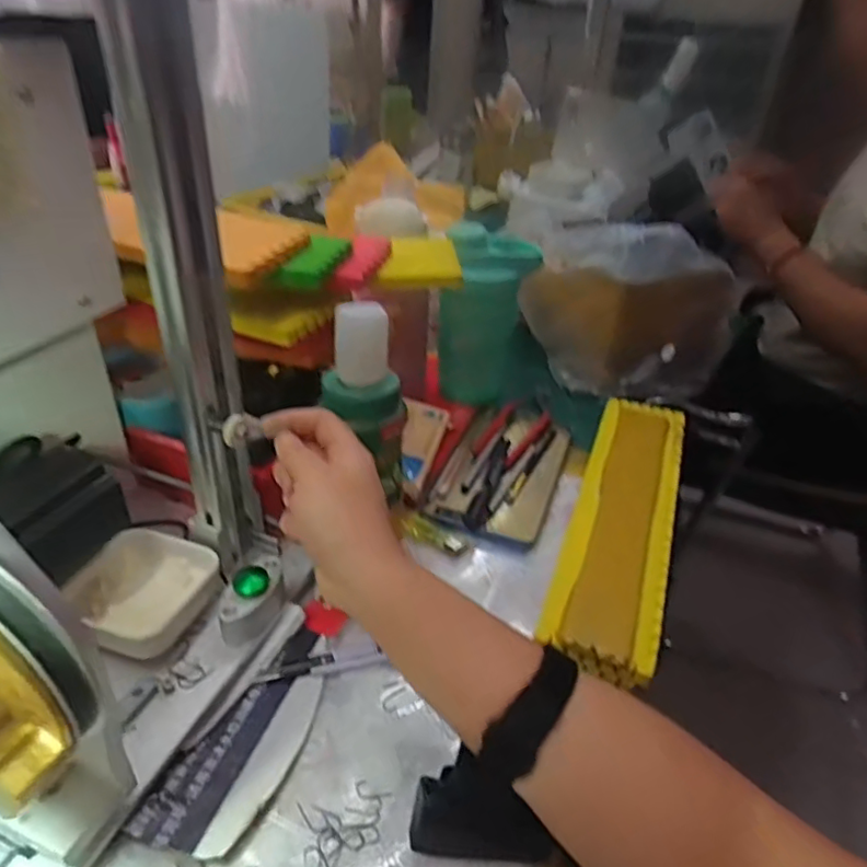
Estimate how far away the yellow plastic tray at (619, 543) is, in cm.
54.1
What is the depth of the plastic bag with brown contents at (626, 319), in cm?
70.2
